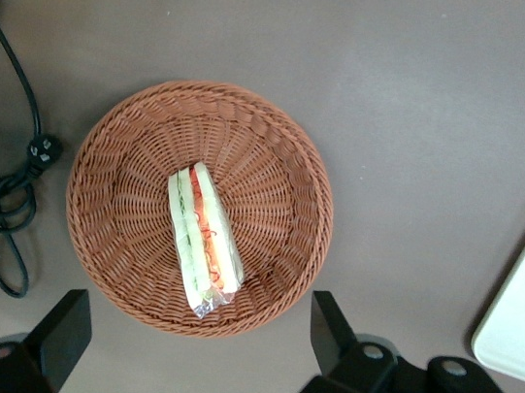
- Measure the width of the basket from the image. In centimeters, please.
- around 29.0 cm
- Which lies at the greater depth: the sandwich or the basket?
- the basket
